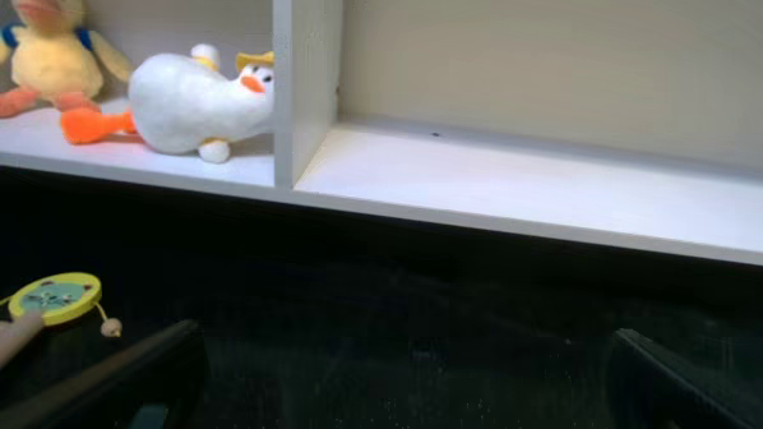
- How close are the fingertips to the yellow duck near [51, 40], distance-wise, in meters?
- 0.449 meters
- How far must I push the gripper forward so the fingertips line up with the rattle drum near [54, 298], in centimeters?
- 14.9 centimeters
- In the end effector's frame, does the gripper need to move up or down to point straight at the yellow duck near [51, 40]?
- up
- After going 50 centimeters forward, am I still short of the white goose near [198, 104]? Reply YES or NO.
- NO
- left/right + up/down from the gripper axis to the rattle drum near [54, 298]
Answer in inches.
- 9.8 inches to the left, 4.7 inches down
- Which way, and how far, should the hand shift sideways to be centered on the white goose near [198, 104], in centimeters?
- 15.7 centimeters to the left
